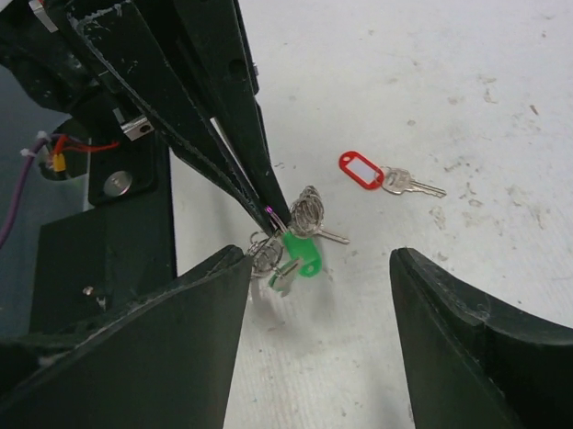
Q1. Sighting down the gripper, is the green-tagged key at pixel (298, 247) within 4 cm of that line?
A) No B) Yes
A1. A

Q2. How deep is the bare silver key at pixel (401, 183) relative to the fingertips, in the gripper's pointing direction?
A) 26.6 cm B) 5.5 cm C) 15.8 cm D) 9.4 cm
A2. C

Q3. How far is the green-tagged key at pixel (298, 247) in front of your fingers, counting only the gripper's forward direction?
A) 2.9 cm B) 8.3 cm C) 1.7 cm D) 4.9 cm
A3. D

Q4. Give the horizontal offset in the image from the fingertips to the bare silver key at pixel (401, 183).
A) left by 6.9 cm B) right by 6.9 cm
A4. B

